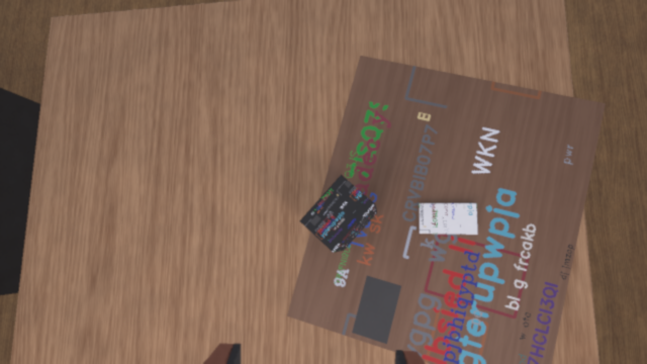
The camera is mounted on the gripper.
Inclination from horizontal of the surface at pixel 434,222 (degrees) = 0
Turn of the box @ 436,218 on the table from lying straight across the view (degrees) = 1
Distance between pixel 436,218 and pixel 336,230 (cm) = 15.1
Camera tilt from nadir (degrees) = 12
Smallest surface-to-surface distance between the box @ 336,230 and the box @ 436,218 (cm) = 5.1
